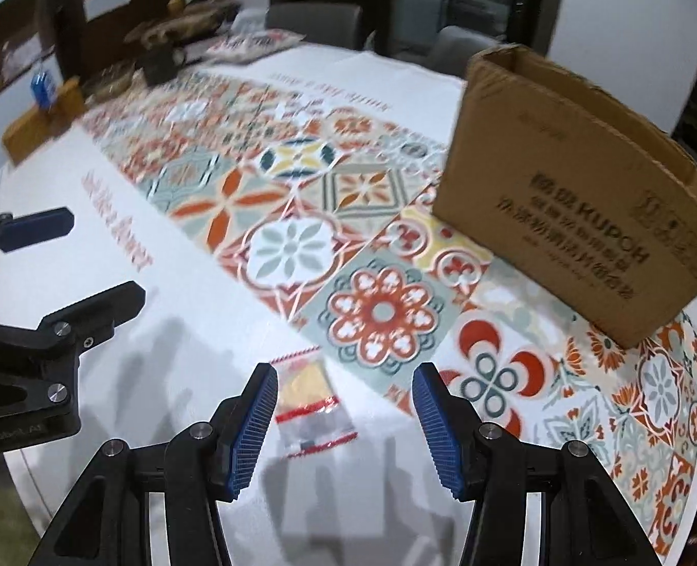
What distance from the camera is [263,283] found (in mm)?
232

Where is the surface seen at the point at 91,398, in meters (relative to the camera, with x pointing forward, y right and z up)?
(0.170, -0.195, -0.088)

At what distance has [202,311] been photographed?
0.217m

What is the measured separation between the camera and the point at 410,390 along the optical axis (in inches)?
7.48

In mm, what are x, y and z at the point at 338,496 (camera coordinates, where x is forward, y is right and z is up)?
(152, -5, -123)

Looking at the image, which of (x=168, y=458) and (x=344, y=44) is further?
(x=344, y=44)

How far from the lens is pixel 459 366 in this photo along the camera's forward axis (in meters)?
0.199

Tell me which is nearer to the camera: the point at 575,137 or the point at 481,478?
the point at 481,478

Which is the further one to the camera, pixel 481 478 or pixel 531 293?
pixel 531 293

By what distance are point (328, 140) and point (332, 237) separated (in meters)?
0.159

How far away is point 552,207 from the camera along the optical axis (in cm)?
18.2

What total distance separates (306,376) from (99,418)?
0.538 feet

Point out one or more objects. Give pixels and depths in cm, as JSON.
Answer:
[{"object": "open cardboard box", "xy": [582, 198], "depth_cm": 16.0}]

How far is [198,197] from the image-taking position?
0.288m

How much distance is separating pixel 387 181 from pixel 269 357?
20.5cm

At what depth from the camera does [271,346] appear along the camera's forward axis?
204 mm

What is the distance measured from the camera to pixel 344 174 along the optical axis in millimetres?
309

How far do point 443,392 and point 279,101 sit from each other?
1.542ft
